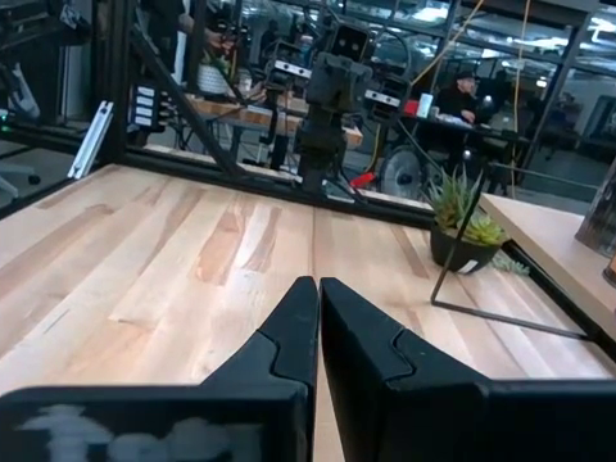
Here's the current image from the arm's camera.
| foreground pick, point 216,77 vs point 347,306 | Point 347,306 |
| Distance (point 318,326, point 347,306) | 0.01 metres |
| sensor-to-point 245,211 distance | 0.66 metres |
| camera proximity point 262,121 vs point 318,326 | Point 318,326 |
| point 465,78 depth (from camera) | 4.19 metres |
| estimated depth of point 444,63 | 4.12 metres |
